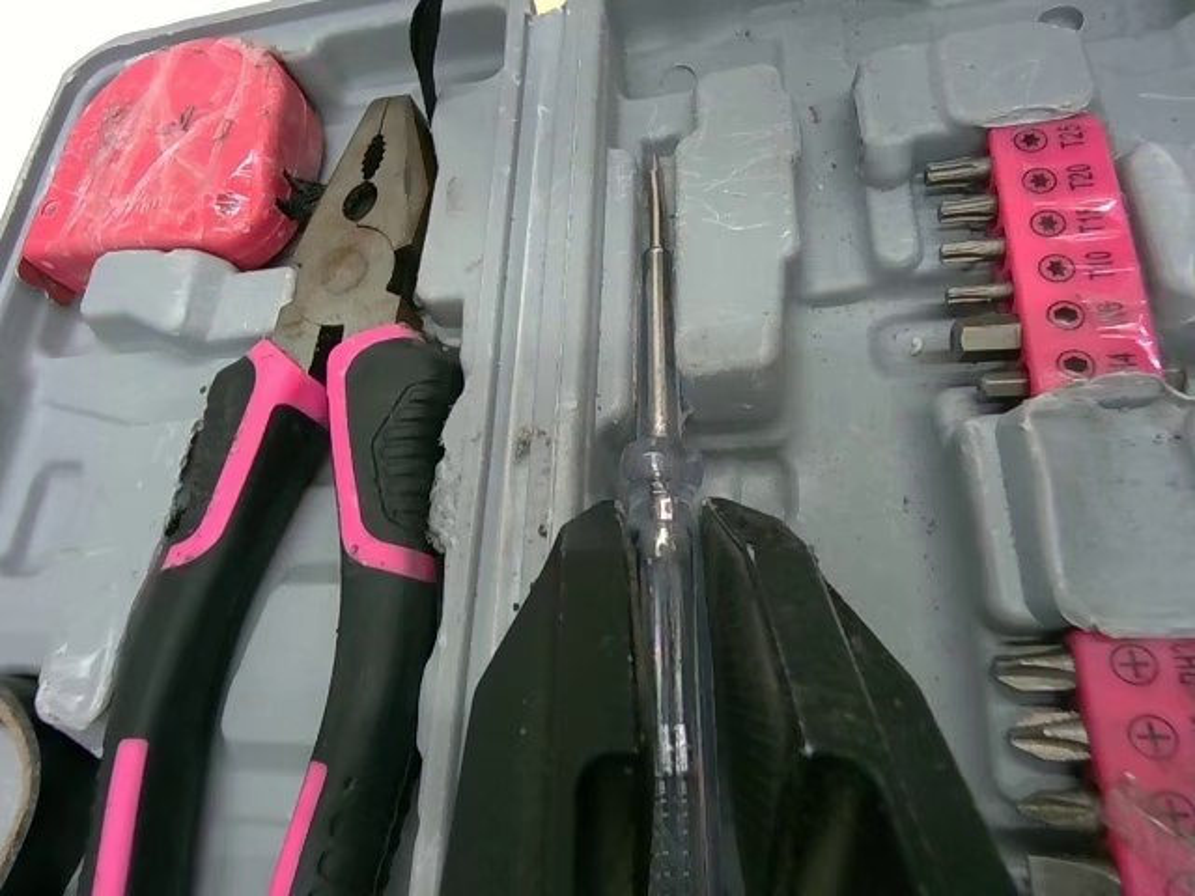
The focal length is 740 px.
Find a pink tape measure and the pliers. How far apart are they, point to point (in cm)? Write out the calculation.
Pink tape measure: at (157, 139), depth ≈ 15.9 cm
Pliers: at (357, 486), depth ≈ 11.2 cm
Difference in the image plane ≈ 9.5 cm
Depth difference = 15.9 - 11.2 = 4.7 cm
Total distance = sqrt(difference in the image plane^2 + depth difference^2) = sqrt(9.5^2 + 4.7^2) = 10.6 cm
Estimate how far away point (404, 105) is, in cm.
14.8
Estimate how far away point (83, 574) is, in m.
0.124
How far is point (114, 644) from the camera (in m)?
0.117
